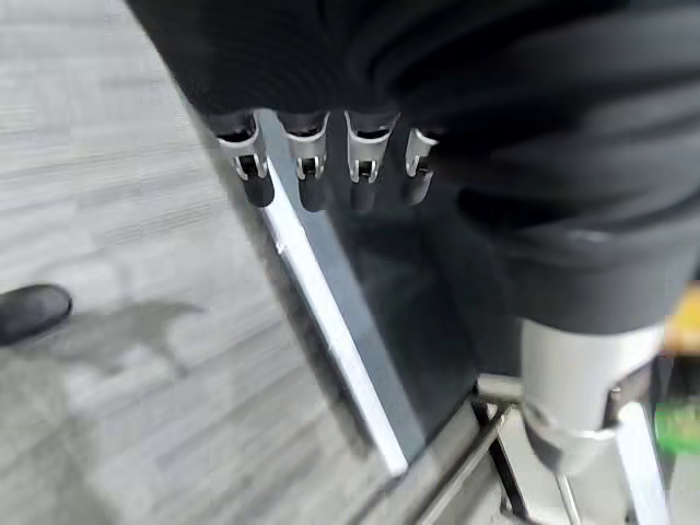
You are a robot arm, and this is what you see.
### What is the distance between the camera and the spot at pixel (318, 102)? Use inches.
2.8 inches.

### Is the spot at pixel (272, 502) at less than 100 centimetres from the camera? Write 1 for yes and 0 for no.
1

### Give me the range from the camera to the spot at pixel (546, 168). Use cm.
4.5 centimetres.

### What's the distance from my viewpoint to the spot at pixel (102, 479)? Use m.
0.508 metres.

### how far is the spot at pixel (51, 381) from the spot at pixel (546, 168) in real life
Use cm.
65.6 centimetres.

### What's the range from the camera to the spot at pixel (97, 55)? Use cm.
56.6 centimetres.

